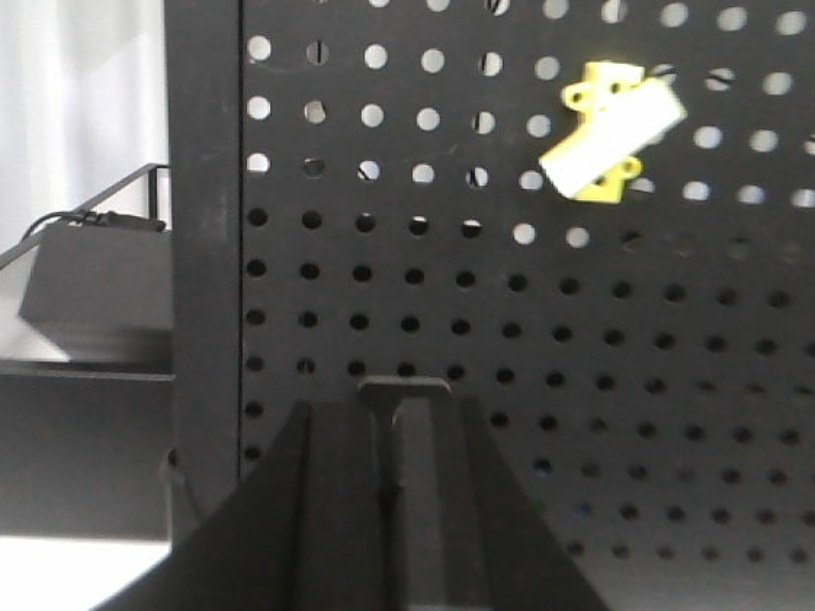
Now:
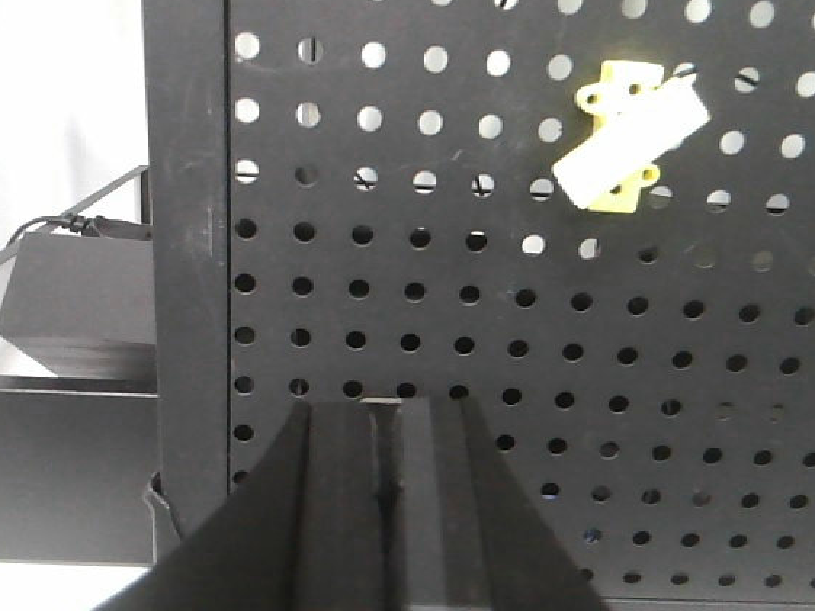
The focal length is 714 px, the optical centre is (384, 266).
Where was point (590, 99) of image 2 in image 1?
[575, 97]
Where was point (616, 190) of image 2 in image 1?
[601, 182]
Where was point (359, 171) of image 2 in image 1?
[362, 164]
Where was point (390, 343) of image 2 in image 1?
[391, 325]
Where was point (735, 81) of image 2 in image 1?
[709, 81]
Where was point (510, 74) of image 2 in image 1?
[502, 74]
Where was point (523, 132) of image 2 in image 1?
[514, 128]
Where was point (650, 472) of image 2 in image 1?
[635, 448]
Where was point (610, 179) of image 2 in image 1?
[594, 171]
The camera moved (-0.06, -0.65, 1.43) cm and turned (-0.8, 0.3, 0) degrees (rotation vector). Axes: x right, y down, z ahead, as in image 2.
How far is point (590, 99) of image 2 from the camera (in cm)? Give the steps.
Same point in image 1: (575, 97)
Lens distortion: small
Without the rotation = (575, 97) rotated by (0.8, -0.3, 0) degrees = (572, 87)
Parallax in x = 572 - 590 = -18 px
Pixels from centre = 572 - 384 = 188 px
Depth = (focal length · move right - pixels from centre · move ahead) / parallax = (714 · (-0.06) - 188 · 1.43) / (-18) = (-42.84 - 268.84) / (-18) = -311.68 / (-18) = 17.3 cm
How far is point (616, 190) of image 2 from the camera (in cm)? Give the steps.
Same point in image 1: (601, 182)
Lens distortion: small
Without the rotation = (601, 182) rotated by (0.8, -0.3, 0) degrees = (597, 172)
Parallax in x = 597 - 616 = -19 px
Pixels from centre = 597 - 384 = 213 px
Depth = (focal length · move right - pixels from centre · move ahead) / parallax = (714 · (-0.06) - 213 · 1.43) / (-19) = (-42.84 - 304.59) / (-19) = -347.43 / (-19) = 18.3 cm
